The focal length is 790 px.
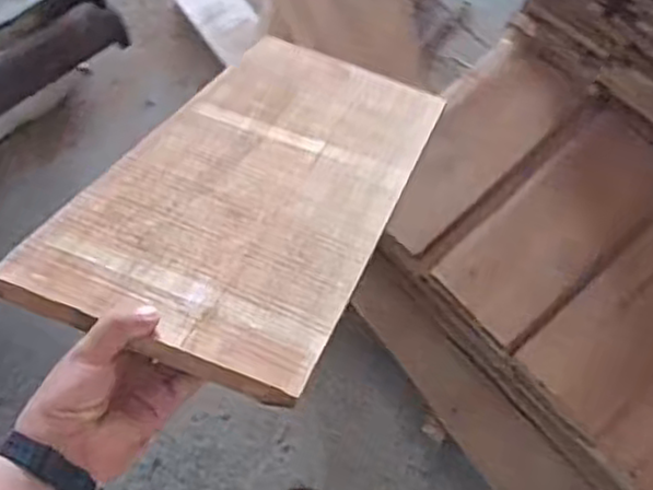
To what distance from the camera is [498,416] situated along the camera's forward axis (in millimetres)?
1436

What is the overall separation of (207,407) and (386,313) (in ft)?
1.35

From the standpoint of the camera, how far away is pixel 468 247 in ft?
4.74

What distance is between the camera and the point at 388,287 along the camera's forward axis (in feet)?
4.81

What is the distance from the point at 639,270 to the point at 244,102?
865 millimetres

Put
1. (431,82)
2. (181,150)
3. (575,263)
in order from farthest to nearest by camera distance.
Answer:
(431,82) > (575,263) > (181,150)

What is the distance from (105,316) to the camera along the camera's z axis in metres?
0.54

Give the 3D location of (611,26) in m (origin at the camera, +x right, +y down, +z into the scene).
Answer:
(0.484, -0.370, 1.347)

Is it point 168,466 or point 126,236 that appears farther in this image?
point 168,466

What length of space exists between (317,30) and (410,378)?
0.84 m

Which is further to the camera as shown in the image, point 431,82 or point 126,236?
point 431,82

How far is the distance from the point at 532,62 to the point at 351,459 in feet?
2.65

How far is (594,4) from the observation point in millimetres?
1348

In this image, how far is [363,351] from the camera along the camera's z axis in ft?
4.91

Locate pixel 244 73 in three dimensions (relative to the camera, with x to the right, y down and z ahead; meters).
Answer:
(-0.090, -0.187, 0.856)

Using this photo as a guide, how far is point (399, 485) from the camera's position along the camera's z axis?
1.47 meters

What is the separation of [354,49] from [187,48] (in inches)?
15.70

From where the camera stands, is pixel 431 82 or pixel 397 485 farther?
pixel 431 82

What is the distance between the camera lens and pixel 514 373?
4.638ft

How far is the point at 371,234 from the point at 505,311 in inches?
31.44

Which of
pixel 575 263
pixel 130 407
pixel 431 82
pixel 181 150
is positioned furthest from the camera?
pixel 431 82

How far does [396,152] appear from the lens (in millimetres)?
786

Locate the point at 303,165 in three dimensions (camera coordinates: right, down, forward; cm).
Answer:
(-2.2, -7.6, 74.8)
